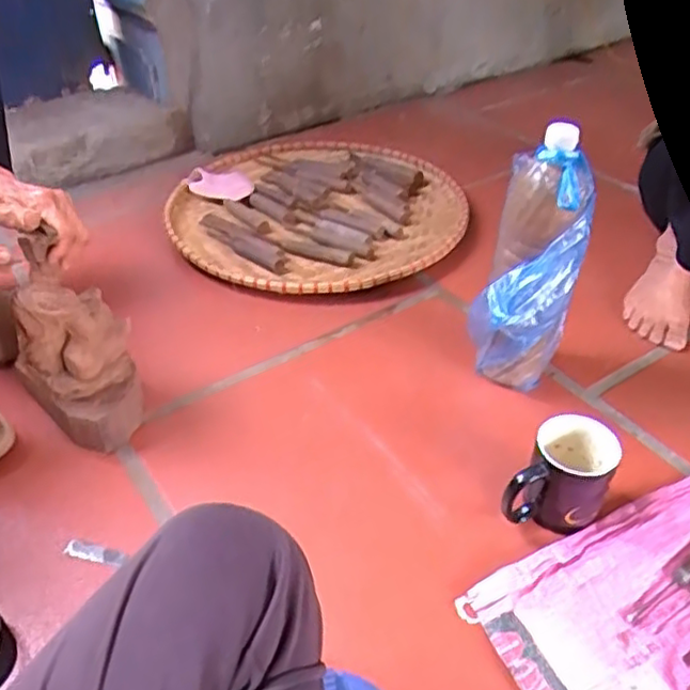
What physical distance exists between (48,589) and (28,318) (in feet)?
0.911

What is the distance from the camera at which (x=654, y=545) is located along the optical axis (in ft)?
2.348

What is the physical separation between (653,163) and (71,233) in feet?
2.877

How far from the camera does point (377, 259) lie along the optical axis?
115.2 centimetres

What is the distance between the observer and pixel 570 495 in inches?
27.85

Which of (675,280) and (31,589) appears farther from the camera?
(675,280)

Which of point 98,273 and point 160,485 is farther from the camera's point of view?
point 98,273

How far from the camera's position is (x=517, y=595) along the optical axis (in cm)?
67.0

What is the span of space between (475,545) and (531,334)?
0.892 ft

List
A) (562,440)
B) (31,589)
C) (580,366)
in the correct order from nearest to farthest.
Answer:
(31,589)
(562,440)
(580,366)

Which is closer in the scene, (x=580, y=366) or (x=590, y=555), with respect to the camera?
(x=590, y=555)

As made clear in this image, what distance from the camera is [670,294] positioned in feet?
3.344

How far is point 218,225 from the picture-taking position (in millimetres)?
1263

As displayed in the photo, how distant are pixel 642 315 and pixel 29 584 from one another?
2.795 ft

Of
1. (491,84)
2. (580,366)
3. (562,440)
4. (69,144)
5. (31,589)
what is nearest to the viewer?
(31,589)

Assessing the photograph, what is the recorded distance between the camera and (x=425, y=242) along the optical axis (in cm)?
119.7

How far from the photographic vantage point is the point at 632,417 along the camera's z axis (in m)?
0.883

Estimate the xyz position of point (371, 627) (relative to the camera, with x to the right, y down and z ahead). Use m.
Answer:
(0.024, 0.264, 0.657)

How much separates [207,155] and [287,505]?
0.965 m

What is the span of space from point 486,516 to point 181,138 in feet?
3.474

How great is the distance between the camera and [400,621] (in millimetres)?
663

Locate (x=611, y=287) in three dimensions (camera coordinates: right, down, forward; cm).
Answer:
(40.1, -8.6, 105.8)

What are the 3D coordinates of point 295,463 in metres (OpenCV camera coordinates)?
(-0.058, 0.139, 0.824)
